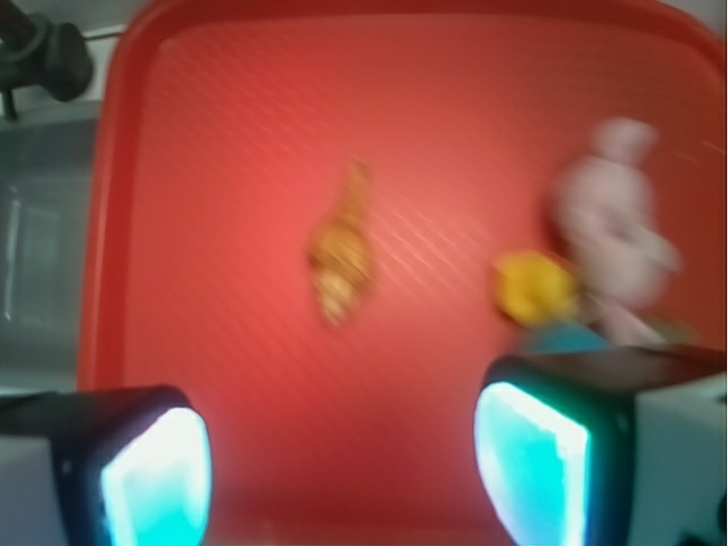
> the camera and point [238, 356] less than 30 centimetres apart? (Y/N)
Y
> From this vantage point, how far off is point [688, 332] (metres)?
0.180 metres
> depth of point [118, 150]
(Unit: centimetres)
20.3 centimetres
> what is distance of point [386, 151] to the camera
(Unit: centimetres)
20.5 centimetres
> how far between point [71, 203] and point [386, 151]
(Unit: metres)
0.196 metres
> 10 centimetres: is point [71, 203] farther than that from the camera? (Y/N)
Y
